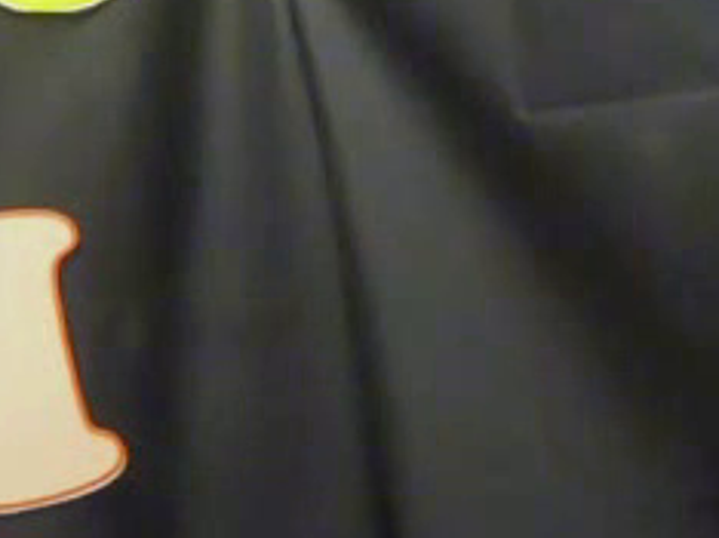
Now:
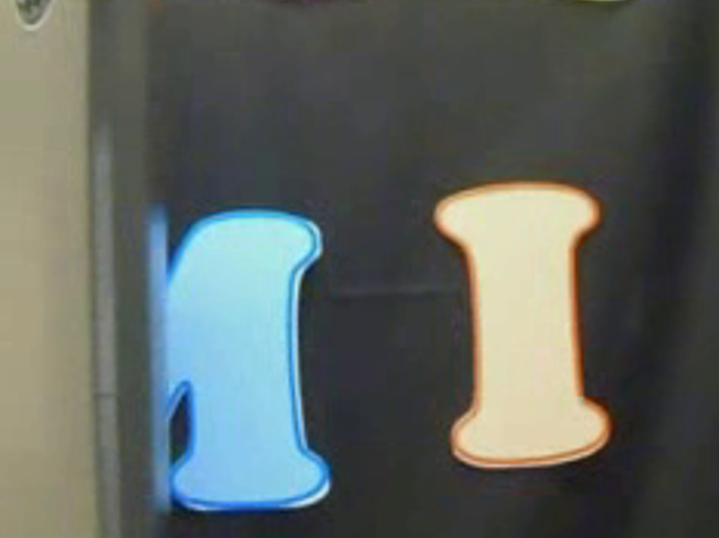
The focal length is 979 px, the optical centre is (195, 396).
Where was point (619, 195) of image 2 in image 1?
[101, 210]
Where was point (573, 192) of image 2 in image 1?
[48, 215]
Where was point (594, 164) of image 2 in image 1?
[71, 183]
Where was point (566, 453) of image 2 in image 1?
[84, 485]
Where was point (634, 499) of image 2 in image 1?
[178, 518]
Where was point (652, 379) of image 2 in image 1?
[170, 394]
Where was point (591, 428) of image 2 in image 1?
[106, 455]
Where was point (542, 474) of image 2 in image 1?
[65, 511]
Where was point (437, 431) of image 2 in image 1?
out of view
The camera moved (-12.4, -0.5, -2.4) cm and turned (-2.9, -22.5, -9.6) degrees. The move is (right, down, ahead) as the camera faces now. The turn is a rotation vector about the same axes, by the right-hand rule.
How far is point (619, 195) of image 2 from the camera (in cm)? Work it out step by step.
Same point in image 1: (101, 210)
Lens distortion: too large to triangulate
Estimated depth ~ 93.3 cm
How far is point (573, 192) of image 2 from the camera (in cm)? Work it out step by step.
Same point in image 1: (48, 215)
Lens distortion: too large to triangulate
Estimated depth ~ 93.2 cm
